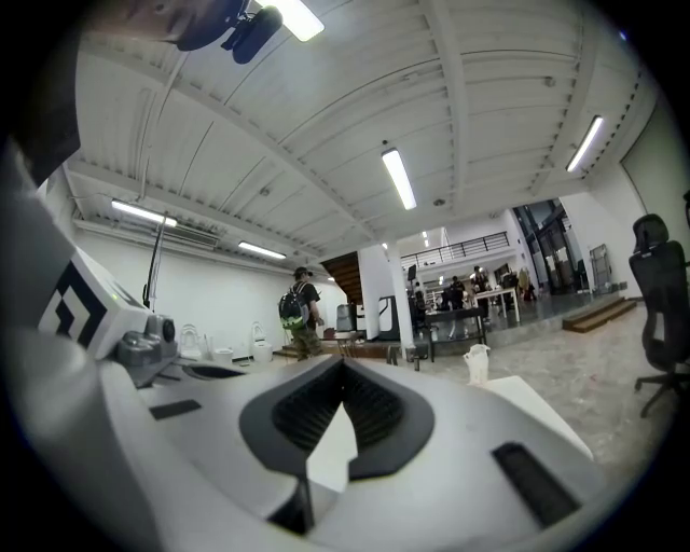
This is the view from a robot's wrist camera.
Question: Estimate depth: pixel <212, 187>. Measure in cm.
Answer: The camera is 181.5 cm from pixel <212, 187>.

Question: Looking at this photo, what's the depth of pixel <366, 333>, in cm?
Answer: The depth is 420.6 cm.

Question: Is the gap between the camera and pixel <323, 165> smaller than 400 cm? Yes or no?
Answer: Yes.

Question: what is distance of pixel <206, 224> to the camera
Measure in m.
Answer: Pixel <206, 224> sits about 2.609 m away.

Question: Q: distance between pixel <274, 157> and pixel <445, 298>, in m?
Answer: Around 6.580 m.

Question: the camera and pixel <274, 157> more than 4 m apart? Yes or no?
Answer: No.

